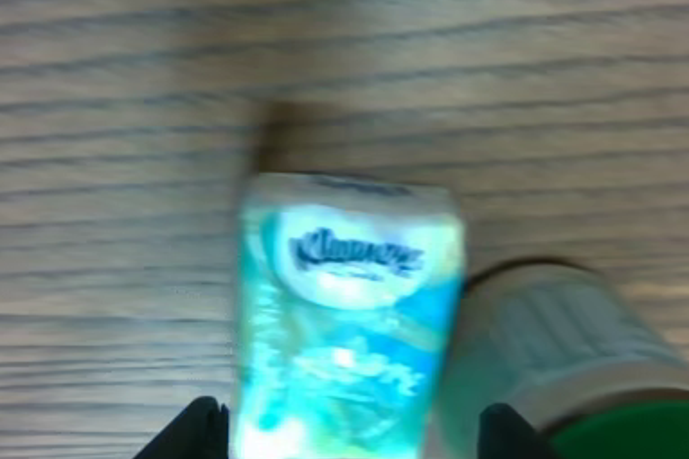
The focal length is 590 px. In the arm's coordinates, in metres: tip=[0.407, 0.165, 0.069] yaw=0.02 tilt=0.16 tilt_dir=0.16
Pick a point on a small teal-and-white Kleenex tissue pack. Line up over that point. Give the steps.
Small teal-and-white Kleenex tissue pack: pixel (351, 258)
Spot straight below the gripper: (341, 300)
Offset right in the image ≈ 0.002 m
Offset up in the image ≈ 0.011 m
Image right, in the arm's axes = (cos(yaw), sin(yaw)) = (cos(0.02), sin(0.02)) = (1.000, 0.020)
Image up, in the arm's axes = (-sin(yaw), cos(yaw)) = (-0.020, 1.000)
Move = offset right × image right + offset up × image up = 0.002 × (1.000, 0.020) + 0.011 × (-0.020, 1.000) = (0.002, 0.011) m
Target = tip + move = (0.407, 0.165) + (0.002, 0.011) = (0.409, 0.176) m
Distance to move = √(0.002² + 0.011²) = 0.011 m
Lined up before moving (within 0.02 m)? 0.011 < 0.02, so yes
